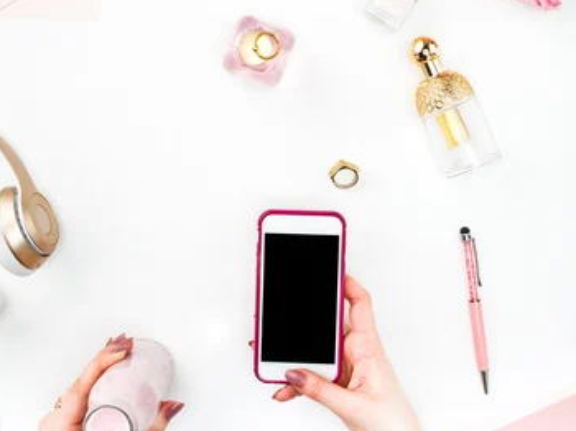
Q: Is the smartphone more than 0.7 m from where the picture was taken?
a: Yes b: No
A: a
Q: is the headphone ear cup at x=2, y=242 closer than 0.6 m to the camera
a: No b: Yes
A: a
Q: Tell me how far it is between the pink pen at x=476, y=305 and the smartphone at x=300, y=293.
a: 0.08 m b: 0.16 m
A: b
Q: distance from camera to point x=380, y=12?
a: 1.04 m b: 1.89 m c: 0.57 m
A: a
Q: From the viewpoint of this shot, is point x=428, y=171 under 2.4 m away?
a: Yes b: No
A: a
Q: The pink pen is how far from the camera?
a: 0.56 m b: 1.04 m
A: b
